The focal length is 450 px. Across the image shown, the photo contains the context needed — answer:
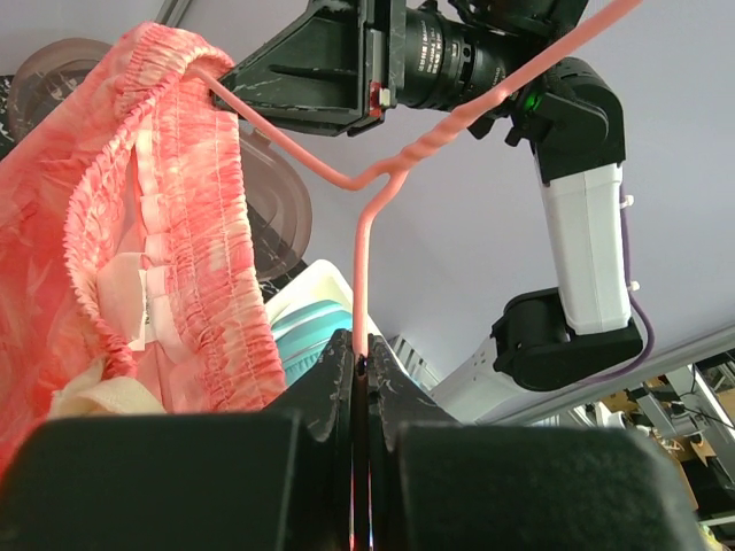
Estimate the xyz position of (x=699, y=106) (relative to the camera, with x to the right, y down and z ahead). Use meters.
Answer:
(0.451, -0.237, 0.603)

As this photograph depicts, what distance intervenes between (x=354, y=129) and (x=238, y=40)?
0.633 meters

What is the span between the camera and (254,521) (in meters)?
0.032

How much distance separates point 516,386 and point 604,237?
0.197 meters

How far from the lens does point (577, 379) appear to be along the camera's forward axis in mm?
450

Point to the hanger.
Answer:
(364, 229)

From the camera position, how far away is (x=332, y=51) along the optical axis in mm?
253

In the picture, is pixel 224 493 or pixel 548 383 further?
pixel 548 383

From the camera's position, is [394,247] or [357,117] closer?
[357,117]

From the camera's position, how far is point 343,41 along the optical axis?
255 millimetres

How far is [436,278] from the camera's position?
0.884 m

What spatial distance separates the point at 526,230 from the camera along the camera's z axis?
2.579 ft

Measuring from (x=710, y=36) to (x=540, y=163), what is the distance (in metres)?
0.452

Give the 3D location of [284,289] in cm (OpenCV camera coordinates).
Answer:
(-7.4, 0.9, 39.2)

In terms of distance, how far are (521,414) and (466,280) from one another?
12.73 inches

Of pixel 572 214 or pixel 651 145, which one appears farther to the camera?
pixel 651 145

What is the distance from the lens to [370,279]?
0.930 m

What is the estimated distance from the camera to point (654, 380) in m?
0.927
